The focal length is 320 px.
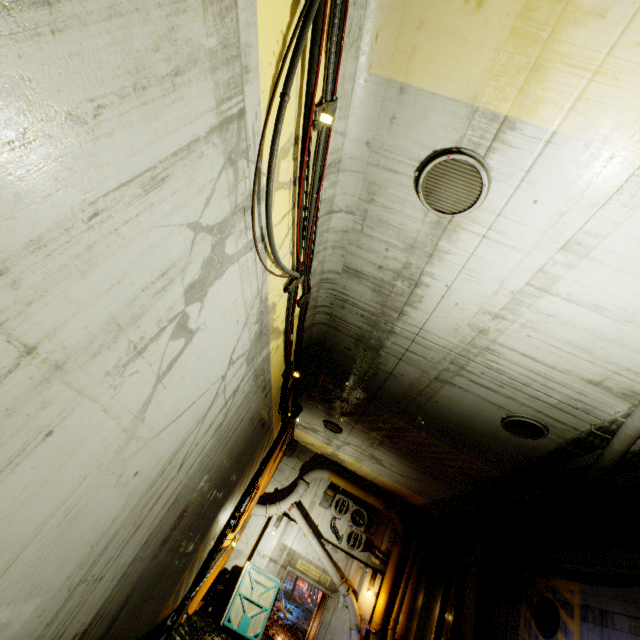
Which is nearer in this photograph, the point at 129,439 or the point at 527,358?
the point at 129,439

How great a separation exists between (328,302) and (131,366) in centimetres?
464

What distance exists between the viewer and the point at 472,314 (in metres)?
5.15

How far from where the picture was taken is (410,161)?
3873mm

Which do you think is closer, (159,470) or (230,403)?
(159,470)

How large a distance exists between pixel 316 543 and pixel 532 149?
15337mm

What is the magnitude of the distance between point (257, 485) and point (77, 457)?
1067 cm

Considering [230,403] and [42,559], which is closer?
[42,559]

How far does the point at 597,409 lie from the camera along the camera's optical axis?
541 centimetres

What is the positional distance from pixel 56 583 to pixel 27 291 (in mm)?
2696

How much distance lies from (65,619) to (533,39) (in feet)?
21.8

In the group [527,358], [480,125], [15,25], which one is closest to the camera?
[15,25]

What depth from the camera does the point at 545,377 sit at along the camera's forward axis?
5422mm

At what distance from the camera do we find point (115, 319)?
1948 millimetres

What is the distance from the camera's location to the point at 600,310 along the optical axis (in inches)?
163

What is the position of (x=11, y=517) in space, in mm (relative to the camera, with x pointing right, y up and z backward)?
(-1813, -1161, -1881)

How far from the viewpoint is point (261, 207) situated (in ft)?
9.78

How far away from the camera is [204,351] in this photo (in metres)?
3.20

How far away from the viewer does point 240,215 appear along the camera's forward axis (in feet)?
8.91

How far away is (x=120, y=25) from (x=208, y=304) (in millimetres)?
1906

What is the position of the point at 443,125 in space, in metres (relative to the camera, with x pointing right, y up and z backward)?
(1.33, 2.10, -3.45)

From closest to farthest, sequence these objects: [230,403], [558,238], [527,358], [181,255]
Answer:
[181,255], [558,238], [230,403], [527,358]

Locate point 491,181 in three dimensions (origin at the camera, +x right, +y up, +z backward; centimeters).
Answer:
(194, 157, -362)
